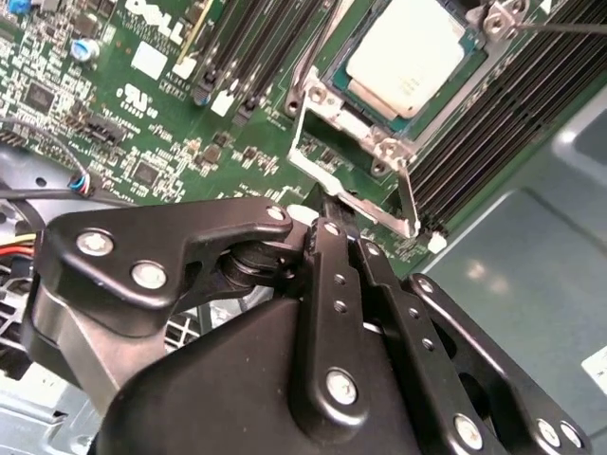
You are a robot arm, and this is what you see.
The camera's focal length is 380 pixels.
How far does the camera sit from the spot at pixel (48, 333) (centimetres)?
7.3
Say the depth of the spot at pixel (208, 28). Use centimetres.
15.1
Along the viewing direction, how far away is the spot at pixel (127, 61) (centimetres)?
17.1
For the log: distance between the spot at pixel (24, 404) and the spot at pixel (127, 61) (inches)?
6.4
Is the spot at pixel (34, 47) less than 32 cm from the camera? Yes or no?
yes
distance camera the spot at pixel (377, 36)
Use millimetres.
162
